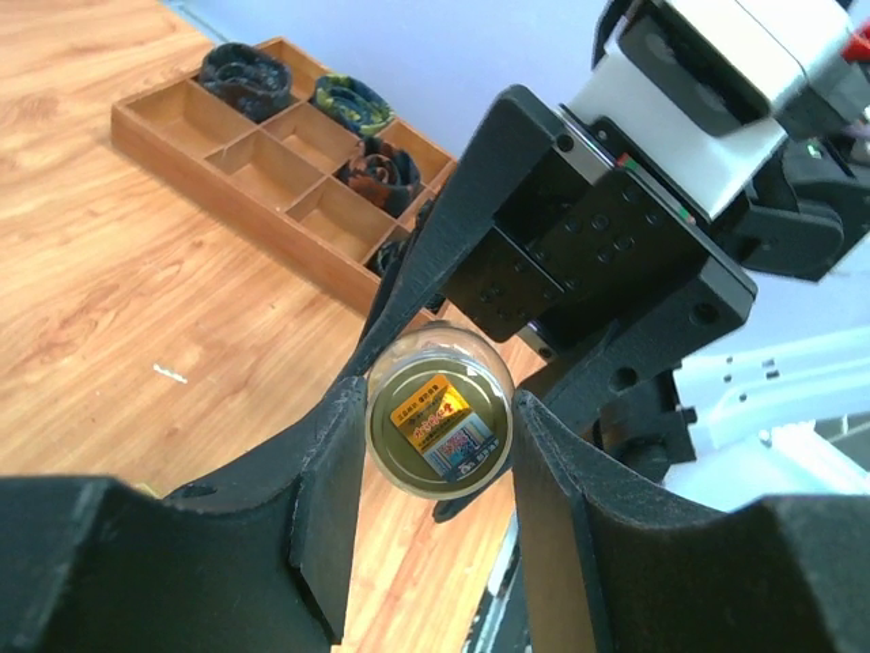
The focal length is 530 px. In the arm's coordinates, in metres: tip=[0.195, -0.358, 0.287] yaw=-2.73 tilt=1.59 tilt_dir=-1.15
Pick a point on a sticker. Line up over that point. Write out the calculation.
Sticker: at (449, 434)
Where the gripper would land: (440, 397)
Offset right in the picture ~ 0.002 m
Offset up in the picture ~ -0.013 m
Picture right, in the arm's axes = (cos(yaw), sin(yaw)) = (cos(-2.73), sin(-2.73)) = (-0.916, -0.400)
Picture up, in the arm's axes = (-sin(yaw), cos(yaw)) = (0.400, -0.916)
Move = offset right * picture right + offset up * picture up = 0.002 * (-0.916, -0.400) + (-0.013) * (0.400, -0.916) = (-0.007, 0.011) m
Target = tip + move = (0.195, -0.358) + (-0.007, 0.011) = (0.188, -0.347) m
Distance to move = sqrt((-0.007)**2 + 0.011**2) = 0.013 m
Lined up to begin with (within 0.02 m)? 0.013 < 0.02, so yes
